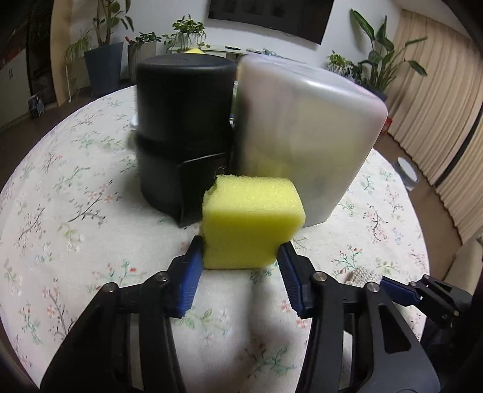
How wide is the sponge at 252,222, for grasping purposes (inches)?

2.2 inches wide.

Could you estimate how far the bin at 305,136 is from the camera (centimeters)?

Its depth is about 9.2 centimeters.

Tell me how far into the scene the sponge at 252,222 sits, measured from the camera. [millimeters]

The depth is 93 millimeters.

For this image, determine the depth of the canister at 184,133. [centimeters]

The camera is 10.2 centimeters from the canister at 184,133.

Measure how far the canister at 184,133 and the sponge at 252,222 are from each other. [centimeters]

Straight line: 6.4 centimeters.

